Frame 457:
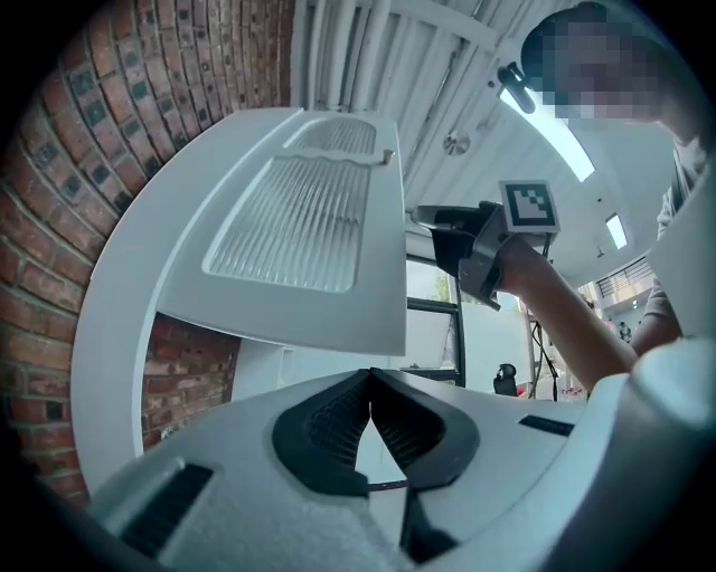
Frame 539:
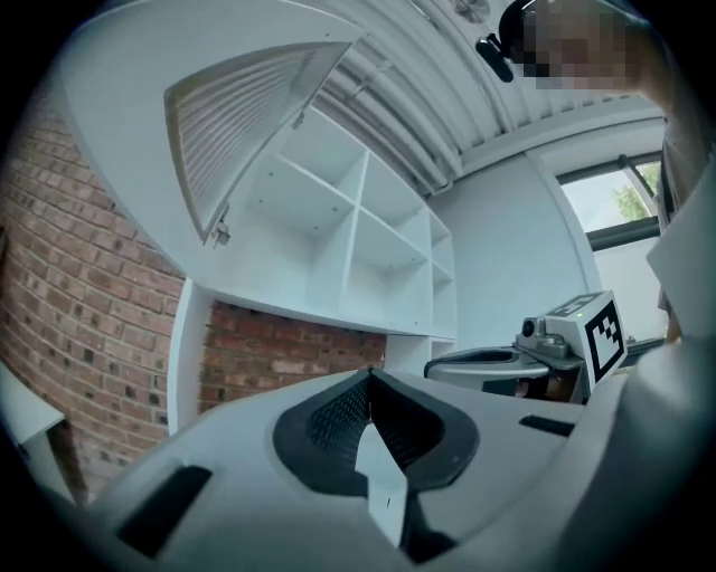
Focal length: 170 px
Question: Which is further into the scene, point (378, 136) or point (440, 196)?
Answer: Between point (378, 136) and point (440, 196), the object deeper in the scene is point (440, 196).

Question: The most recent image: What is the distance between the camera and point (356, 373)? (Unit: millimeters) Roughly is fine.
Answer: Relative to the camera, point (356, 373) sits at a depth of 103 millimeters.

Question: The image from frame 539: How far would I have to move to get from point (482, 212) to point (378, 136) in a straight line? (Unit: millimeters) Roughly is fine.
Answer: Straight-line distance, point (482, 212) to point (378, 136): 963 millimeters.

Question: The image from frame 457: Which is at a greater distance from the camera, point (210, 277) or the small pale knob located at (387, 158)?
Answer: Between point (210, 277) and the small pale knob located at (387, 158), the object deeper in the scene is the small pale knob located at (387, 158).

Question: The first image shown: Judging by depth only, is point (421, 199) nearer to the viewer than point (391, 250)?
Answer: nope

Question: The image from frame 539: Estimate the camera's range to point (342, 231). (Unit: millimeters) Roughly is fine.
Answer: Point (342, 231) appears at a camera distance of 470 millimeters.

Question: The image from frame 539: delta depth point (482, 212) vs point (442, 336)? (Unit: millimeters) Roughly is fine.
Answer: Behind point (442, 336), at a greater camera distance, sits point (482, 212), by 427 millimeters.

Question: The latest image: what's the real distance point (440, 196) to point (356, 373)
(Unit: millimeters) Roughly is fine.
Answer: The 3D distance between point (440, 196) and point (356, 373) comes to 1825 millimeters.

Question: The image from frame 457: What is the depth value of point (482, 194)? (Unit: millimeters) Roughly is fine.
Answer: Judging by eye, point (482, 194) is 1469 millimeters from the camera.

